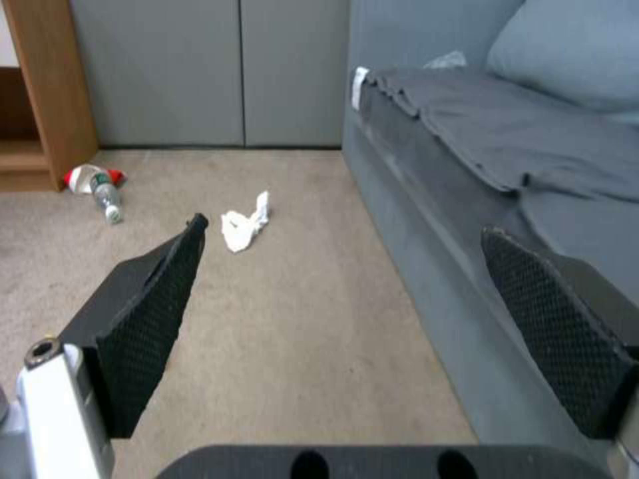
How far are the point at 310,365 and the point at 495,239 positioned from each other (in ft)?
1.601

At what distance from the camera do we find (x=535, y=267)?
94mm

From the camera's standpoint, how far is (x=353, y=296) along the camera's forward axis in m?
0.706

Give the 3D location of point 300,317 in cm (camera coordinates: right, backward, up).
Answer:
(-4.1, -65.2, -11.6)

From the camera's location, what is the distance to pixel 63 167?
0.980 meters

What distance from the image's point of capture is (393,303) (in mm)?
696

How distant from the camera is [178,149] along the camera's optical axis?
1.262 meters

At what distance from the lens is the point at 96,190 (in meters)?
0.888

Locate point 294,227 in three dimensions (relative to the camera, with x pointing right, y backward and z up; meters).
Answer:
(-0.072, -0.897, 0.025)

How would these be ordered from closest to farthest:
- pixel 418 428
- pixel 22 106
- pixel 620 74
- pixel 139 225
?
pixel 418 428 → pixel 620 74 → pixel 139 225 → pixel 22 106

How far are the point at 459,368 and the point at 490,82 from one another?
23.66 inches

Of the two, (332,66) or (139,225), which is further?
(332,66)

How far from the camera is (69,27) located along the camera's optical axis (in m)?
1.029

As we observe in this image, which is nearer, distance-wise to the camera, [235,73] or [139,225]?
[139,225]

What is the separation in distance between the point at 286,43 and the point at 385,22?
0.372 metres

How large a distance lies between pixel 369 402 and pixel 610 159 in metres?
0.433

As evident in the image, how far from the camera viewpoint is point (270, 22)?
3.817 ft

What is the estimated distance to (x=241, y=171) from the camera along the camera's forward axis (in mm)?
1153

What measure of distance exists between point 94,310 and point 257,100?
126.0 cm

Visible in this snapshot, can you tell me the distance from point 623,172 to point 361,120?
22.72 inches

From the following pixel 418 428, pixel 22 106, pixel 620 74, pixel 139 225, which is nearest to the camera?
pixel 418 428

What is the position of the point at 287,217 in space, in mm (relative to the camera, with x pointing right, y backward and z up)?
(-97, -937, 48)

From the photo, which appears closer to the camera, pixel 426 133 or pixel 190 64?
pixel 426 133
